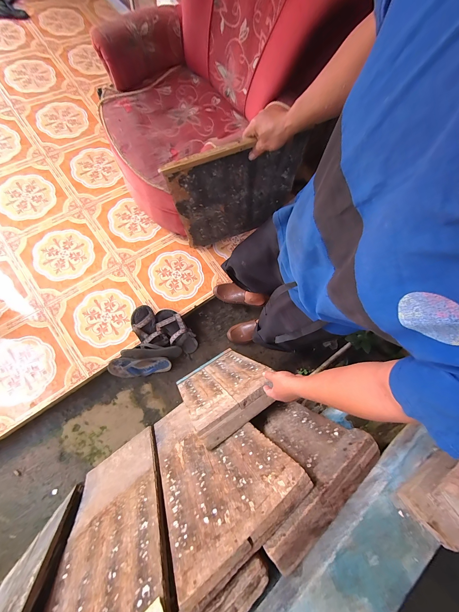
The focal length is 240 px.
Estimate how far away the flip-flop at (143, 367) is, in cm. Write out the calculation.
Endpoints: (107, 367), (171, 367)
Real size ≈ 30.7 cm
Size in pixels = 171 − 107 = 64 px
Depth = focal length × real size ÷ size in pixels = 240 × 30.7 ÷ 64 = 115.1 cm
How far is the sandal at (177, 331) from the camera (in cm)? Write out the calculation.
Endpoints: (160, 310), (192, 353)
Real size ≈ 26.7 cm
Size in pixels = √((192 − 160)² + (353 − 310)²) = 54 px
Depth = focal length × real size ÷ size in pixels = 240 × 26.7 ÷ 54 = 118.7 cm
